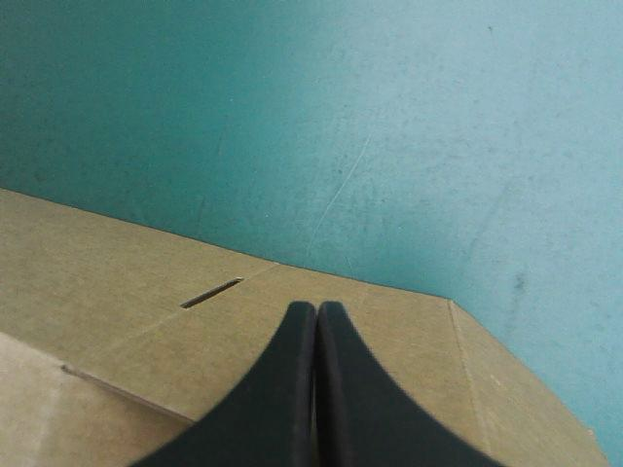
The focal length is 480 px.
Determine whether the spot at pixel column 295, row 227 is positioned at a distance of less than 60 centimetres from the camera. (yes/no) Yes
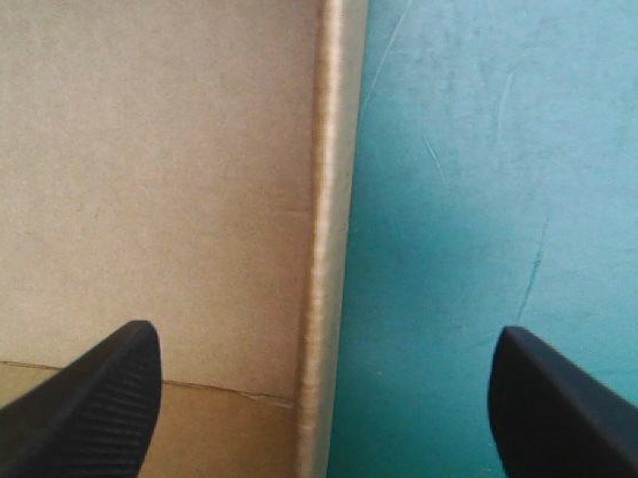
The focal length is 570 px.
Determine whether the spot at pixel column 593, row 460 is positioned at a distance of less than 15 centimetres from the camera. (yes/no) Yes
